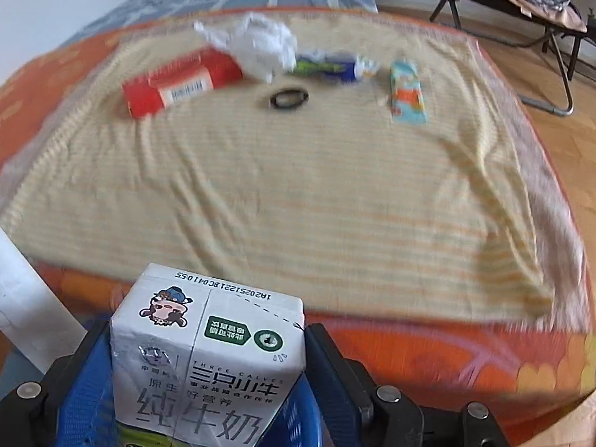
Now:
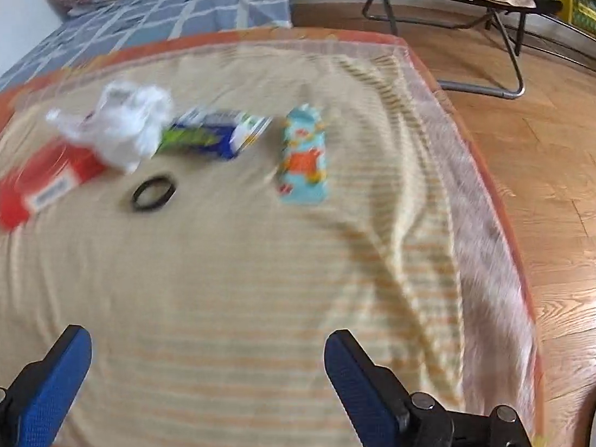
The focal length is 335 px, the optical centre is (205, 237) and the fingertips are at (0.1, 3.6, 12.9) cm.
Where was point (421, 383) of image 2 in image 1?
[511, 249]
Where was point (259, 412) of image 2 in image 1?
[395, 256]
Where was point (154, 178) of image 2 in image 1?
[286, 90]
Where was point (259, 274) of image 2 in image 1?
[384, 161]
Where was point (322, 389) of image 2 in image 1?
[442, 243]
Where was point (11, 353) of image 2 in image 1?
[140, 212]
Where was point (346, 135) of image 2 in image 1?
[437, 87]
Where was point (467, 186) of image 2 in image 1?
[526, 139]
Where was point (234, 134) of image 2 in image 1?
[355, 67]
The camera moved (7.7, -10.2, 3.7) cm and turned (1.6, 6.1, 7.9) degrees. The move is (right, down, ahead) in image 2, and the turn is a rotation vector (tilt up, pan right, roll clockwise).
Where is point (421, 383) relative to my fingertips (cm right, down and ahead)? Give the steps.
Match in image 1: (511, 249)
Lens distortion: too large to triangulate
Depth by eye ≈ 15.4 cm
Right of the camera ≈ 12.8 cm
Down from the camera ≈ 8.7 cm
From the fingertips = (right, down, depth) - fingertips = (12.8, 8.7, 15.4) - (0.1, 3.6, 12.9) = (12.7, 5.1, 2.5) cm
Between the fingers? no
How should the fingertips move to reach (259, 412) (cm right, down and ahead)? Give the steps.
Match in image 1: (395, 256)
Lens distortion: too large to triangulate
Depth by eye ≈ 17.8 cm
Right of the camera ≈ 3.2 cm
Down from the camera ≈ 10.4 cm
From the fingertips = (right, down, depth) - fingertips = (3.2, 10.4, 17.8) - (0.1, 3.6, 12.9) = (3.1, 6.8, 4.9) cm
Between the fingers? no
